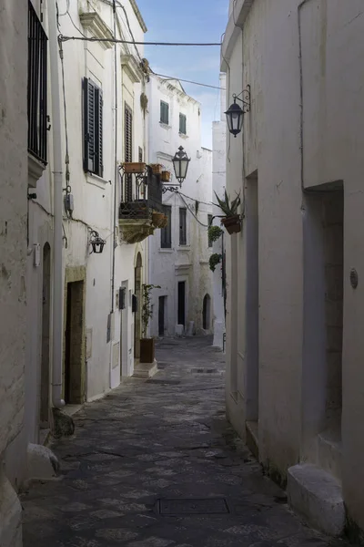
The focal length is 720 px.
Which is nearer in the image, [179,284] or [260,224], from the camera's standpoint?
[260,224]

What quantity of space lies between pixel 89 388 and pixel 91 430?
289 centimetres

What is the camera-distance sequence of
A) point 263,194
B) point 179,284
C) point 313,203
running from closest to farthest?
1. point 313,203
2. point 263,194
3. point 179,284

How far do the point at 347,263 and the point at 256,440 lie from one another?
3.65 meters

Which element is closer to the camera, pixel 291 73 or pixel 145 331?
pixel 291 73

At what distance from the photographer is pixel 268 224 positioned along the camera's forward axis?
292 inches

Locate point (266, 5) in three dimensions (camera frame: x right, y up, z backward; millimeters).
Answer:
(885, 2808, -7613)

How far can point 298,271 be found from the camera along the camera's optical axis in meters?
6.26

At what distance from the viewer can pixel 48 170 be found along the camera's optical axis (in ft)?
30.8

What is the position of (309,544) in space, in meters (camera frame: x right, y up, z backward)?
(0.88, -1.87, -5.00)

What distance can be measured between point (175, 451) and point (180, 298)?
24.5 metres

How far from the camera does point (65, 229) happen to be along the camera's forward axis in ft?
35.0

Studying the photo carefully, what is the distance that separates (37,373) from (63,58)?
16.0ft

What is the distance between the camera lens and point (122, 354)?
56.2 ft

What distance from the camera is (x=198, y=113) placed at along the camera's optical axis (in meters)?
36.1

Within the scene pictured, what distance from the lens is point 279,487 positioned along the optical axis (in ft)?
22.1

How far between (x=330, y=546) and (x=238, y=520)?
98 cm

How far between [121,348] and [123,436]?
7.50 m

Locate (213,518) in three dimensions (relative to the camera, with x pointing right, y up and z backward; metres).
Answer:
(0.25, -1.95, -5.77)

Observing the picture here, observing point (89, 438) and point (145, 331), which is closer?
point (89, 438)

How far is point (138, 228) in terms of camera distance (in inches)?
643

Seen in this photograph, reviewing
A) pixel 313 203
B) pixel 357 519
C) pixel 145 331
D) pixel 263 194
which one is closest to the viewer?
pixel 357 519

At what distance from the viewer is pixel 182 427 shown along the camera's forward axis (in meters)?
10.5
